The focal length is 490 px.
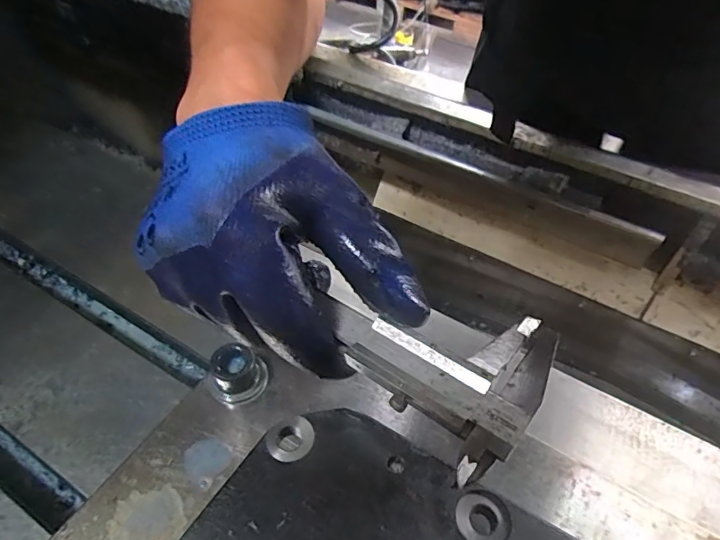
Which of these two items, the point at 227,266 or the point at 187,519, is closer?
the point at 227,266

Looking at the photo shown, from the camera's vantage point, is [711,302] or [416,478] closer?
[416,478]

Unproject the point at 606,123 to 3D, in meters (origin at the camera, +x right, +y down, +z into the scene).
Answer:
(0.306, -0.180, 0.630)

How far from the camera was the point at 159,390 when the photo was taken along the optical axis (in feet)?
0.972

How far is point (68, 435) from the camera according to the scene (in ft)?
0.904

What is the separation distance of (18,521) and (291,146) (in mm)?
237

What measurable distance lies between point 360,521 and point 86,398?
0.198 m

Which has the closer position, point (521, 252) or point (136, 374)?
point (136, 374)

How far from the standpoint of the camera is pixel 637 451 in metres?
0.283

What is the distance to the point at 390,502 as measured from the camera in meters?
0.194

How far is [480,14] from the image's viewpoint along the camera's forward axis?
243.9cm

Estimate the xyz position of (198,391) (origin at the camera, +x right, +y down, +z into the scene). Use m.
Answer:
(-0.089, 0.067, 0.265)

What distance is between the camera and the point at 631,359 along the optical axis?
746 mm

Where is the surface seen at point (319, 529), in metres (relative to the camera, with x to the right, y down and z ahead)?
(-0.016, 0.103, 0.186)

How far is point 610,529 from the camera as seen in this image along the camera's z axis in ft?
0.739

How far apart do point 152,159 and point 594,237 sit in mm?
1002

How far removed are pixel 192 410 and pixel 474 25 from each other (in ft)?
8.396

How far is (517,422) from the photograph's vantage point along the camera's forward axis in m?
0.174

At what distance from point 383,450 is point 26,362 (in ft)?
0.791

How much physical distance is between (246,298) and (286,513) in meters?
0.088

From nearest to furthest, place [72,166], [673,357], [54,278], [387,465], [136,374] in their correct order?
[387,465], [136,374], [54,278], [72,166], [673,357]

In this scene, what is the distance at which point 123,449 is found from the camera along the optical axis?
271 millimetres

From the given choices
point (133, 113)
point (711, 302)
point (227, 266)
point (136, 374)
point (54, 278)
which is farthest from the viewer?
point (133, 113)
